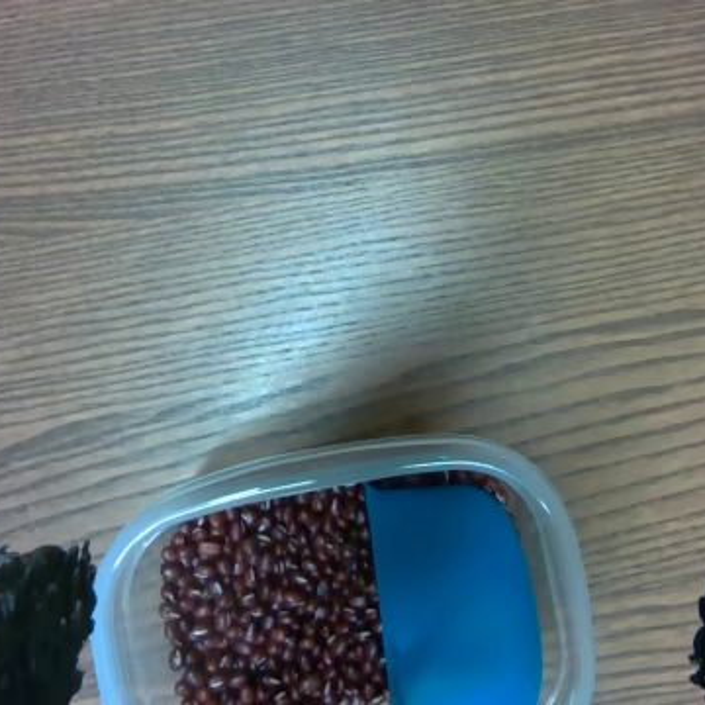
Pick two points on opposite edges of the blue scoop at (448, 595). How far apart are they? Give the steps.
True size ≈ 4.8 cm
Endpoints: (380, 604), (532, 586)
Size in pixels = √((532 - 380)² + (604 - 586)²) = 153 px
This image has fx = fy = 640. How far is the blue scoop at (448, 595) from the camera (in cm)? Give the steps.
Depth = focal length × true size / size in pixels = 640 × 4.8 / 153 = 20.1 cm
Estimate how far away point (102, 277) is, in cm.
26.8
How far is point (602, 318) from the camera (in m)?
0.278
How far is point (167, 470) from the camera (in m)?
0.271
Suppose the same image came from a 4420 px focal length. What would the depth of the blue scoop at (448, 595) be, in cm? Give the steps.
Depth = focal length × true size / size in pixels = 4420 × 4.8 / 153 = 138.7 cm
